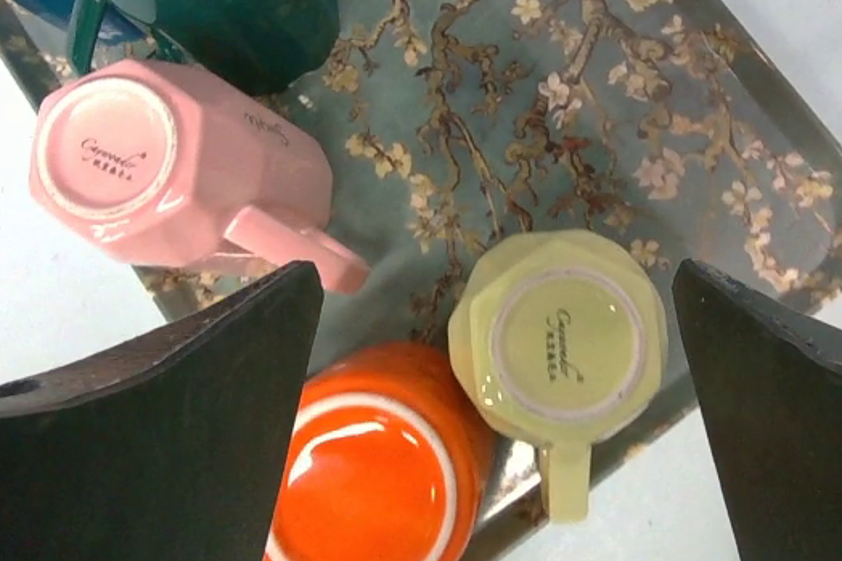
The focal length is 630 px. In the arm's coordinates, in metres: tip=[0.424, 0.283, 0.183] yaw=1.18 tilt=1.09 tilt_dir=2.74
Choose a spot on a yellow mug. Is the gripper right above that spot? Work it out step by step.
Yellow mug: at (559, 343)
Spot straight below the gripper: (496, 288)
Error right in the image ≈ 0.020 m
Error up in the image ≈ -0.017 m
Image right, in the arm's axes = (cos(yaw), sin(yaw)) = (cos(1.18), sin(1.18)) = (0.381, 0.925)
Image up, in the arm's axes = (-sin(yaw), cos(yaw)) = (-0.925, 0.381)
Move = error right * image right + error up * image up = 0.020 * (0.381, 0.925) + (-0.017) * (-0.925, 0.381) = (0.023, 0.012) m
Goal = tip + move = (0.424, 0.283) + (0.023, 0.012) = (0.447, 0.295) m
Length of the move = sqrt(0.023^2 + 0.012^2) = 0.026 m
Lined up (within 0.02 m)? 0.026 >= 0.02, so no
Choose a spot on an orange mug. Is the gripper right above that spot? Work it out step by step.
Orange mug: at (391, 447)
Spot straight below the gripper: (496, 288)
Error right in the image ≈ -0.037 m
Error up in the image ≈ -0.053 m
Image right, in the arm's axes = (cos(yaw), sin(yaw)) = (cos(1.18), sin(1.18)) = (0.381, 0.925)
Image up, in the arm's axes = (-sin(yaw), cos(yaw)) = (-0.925, 0.381)
Move = error right * image right + error up * image up = -0.037 * (0.381, 0.925) + (-0.053) * (-0.925, 0.381) = (0.035, -0.054) m
Goal = tip + move = (0.424, 0.283) + (0.035, -0.054) = (0.459, 0.229) m
Length of the move = sqrt(0.035^2 + (-0.054)^2) = 0.064 m
Lined up (within 0.02 m)? 0.064 >= 0.02, so no
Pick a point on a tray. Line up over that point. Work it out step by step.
Tray: at (537, 69)
Spot straight below the gripper: (496, 288)
Error right in the image ≈ 0.021 m
Error up in the image ≈ 0.117 m
Image right, in the arm's axes = (cos(yaw), sin(yaw)) = (cos(1.18), sin(1.18)) = (0.381, 0.925)
Image up, in the arm's axes = (-sin(yaw), cos(yaw)) = (-0.925, 0.381)
Move = error right * image right + error up * image up = 0.021 * (0.381, 0.925) + 0.117 * (-0.925, 0.381) = (-0.100, 0.064) m
Goal = tip + move = (0.424, 0.283) + (-0.100, 0.064) = (0.324, 0.347) m
Length of the move = sqrt((-0.100)^2 + 0.064^2) = 0.119 m
Lined up already (within 0.02 m)? 0.119 >= 0.02, so no
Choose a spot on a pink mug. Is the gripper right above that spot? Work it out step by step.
Pink mug: at (166, 166)
Spot straight below the gripper: (496, 288)
Error right in the image ≈ -0.107 m
Error up in the image ≈ 0.039 m
Image right, in the arm's axes = (cos(yaw), sin(yaw)) = (cos(1.18), sin(1.18)) = (0.381, 0.925)
Image up, in the arm's axes = (-sin(yaw), cos(yaw)) = (-0.925, 0.381)
Move = error right * image right + error up * image up = -0.107 * (0.381, 0.925) + 0.039 * (-0.925, 0.381) = (-0.077, -0.084) m
Goal = tip + move = (0.424, 0.283) + (-0.077, -0.084) = (0.347, 0.199) m
Length of the move = sqrt((-0.077)^2 + (-0.084)^2) = 0.114 m
Lined up (within 0.02 m)? 0.114 >= 0.02, so no
